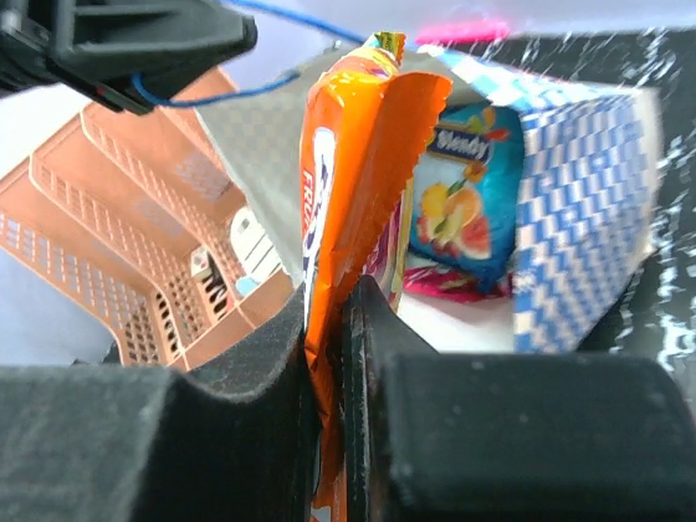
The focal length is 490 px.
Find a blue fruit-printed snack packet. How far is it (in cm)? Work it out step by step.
Position in the image: (467, 174)
Endpoints: (458, 267), (476, 105)
Size in pixels = sqrt((476 - 458)^2 + (267 - 105)^2) = 163 px
Actual size: about 14.9 cm
Distance from the camera = focal length * actual size / size in pixels = 490 * 14.9 / 163 = 44.8 cm
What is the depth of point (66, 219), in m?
0.639
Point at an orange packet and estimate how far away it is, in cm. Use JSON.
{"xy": [370, 117], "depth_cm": 8.3}
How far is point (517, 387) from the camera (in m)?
0.033
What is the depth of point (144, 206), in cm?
68.6
